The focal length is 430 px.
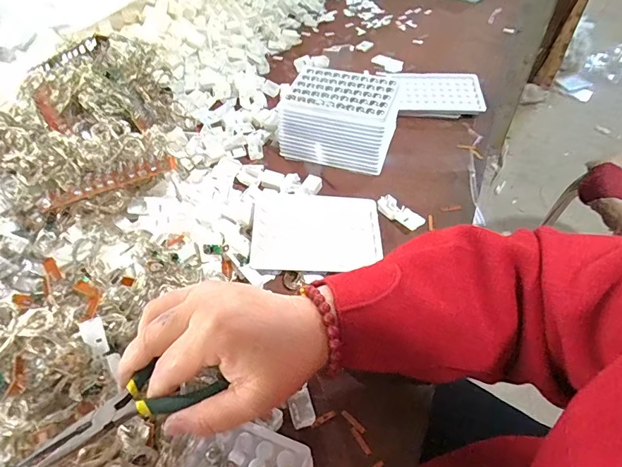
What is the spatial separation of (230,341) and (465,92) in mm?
531

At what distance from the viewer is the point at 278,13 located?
784 millimetres

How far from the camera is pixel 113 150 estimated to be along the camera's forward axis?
0.402m

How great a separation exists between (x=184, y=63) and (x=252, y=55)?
109 mm

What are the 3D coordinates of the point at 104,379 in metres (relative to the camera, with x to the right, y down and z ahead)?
(-0.146, 0.103, 0.301)

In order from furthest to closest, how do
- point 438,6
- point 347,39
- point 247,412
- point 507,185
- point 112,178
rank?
point 507,185, point 438,6, point 347,39, point 112,178, point 247,412

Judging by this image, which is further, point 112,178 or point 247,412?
point 112,178

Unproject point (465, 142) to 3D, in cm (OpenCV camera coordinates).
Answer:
(20.0, -11.9, 55.4)

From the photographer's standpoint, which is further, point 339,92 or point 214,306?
point 339,92

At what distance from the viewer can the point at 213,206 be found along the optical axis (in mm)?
470

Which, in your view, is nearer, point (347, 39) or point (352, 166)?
point (352, 166)

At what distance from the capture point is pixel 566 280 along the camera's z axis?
0.295 m

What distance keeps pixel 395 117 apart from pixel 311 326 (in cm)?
39.1

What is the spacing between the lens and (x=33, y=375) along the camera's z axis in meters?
0.314

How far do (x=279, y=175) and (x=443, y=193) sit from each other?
0.630 feet

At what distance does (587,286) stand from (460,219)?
7.80 inches

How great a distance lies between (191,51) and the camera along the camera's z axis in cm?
66.3

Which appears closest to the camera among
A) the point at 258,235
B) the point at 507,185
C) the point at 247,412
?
the point at 247,412

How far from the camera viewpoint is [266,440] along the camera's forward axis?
0.986 ft

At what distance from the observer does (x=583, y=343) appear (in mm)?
278

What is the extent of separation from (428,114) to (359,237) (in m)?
0.250

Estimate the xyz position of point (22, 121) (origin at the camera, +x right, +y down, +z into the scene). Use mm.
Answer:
(-313, -121, 463)

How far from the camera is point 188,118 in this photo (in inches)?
22.34
